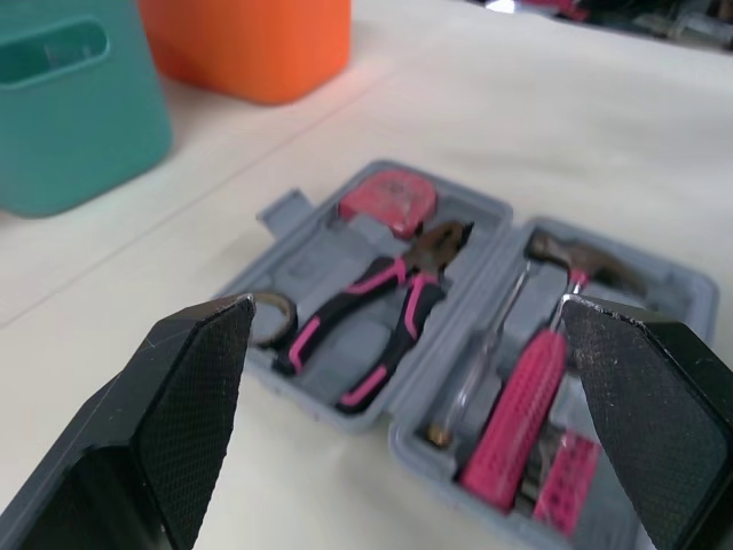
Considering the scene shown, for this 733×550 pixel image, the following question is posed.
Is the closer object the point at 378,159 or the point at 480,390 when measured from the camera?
the point at 480,390

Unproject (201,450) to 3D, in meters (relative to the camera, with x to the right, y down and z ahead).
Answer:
(-0.026, 0.028, 0.071)

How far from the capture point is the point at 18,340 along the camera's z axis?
259mm

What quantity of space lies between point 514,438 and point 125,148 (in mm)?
339

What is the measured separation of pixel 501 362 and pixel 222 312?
0.613 feet

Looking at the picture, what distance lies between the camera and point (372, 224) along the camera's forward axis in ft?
1.008

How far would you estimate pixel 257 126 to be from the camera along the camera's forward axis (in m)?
0.426

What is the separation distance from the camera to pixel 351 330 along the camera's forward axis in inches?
9.98

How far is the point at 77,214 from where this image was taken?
1.115 ft

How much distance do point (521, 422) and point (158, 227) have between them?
27.2 centimetres

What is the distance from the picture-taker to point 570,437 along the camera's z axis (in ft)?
0.674

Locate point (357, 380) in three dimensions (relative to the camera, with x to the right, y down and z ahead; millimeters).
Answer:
(-5, 55, 231)

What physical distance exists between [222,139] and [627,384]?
40.3 centimetres

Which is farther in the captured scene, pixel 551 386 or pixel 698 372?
pixel 551 386

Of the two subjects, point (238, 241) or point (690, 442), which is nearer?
point (690, 442)

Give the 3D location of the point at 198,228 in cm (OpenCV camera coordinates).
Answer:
(-12.1, -3.2, 32.4)

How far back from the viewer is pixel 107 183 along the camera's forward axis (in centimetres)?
35.1

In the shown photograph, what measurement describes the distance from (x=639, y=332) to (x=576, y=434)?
0.154 metres

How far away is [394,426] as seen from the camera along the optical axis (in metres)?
0.205

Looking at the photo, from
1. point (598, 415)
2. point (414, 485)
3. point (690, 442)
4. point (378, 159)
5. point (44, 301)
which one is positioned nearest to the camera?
point (690, 442)

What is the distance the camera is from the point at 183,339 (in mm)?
71

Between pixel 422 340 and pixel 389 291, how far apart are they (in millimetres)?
42

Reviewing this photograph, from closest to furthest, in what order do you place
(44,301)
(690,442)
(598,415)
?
(690,442) < (598,415) < (44,301)
